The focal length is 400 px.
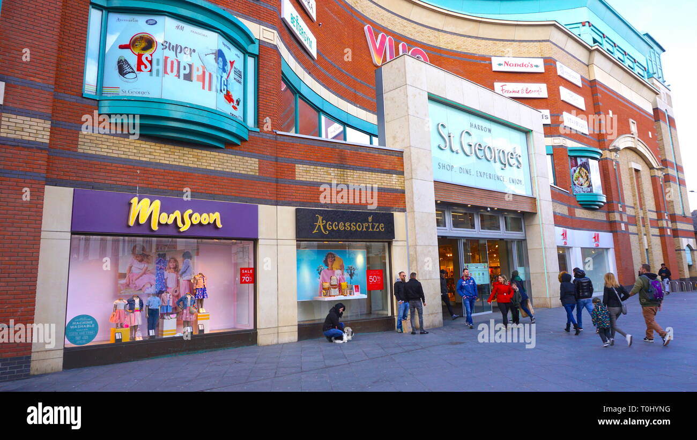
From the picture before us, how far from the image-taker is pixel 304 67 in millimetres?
14539

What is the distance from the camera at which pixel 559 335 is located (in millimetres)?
10578

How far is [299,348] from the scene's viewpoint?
9.70 metres

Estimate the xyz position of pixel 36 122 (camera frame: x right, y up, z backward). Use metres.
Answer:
(-6.02, 1.89, -7.66)

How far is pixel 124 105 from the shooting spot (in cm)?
861

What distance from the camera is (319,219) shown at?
11391 millimetres

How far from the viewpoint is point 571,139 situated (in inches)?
939

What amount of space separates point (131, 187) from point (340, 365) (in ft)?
19.5

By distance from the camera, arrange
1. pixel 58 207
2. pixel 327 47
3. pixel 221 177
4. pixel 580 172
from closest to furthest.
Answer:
1. pixel 58 207
2. pixel 221 177
3. pixel 327 47
4. pixel 580 172

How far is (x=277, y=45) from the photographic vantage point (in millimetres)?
11570

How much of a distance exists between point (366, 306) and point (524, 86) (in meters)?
18.8

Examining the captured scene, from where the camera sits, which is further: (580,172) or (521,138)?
(580,172)

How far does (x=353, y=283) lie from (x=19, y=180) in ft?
27.8

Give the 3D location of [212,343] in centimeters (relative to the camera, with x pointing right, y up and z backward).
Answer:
(-330, -301, -963)

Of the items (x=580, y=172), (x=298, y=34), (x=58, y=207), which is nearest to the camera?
(x=58, y=207)

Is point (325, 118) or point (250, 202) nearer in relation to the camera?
point (250, 202)

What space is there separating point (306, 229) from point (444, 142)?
660cm

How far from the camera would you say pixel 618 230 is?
82.7 ft

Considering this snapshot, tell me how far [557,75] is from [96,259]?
1010 inches

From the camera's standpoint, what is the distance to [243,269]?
10.4m

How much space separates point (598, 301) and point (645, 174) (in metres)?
28.3

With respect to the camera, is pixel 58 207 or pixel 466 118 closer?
pixel 58 207

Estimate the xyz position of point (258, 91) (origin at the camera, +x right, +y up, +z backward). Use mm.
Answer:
(-2524, 3580, -11078)
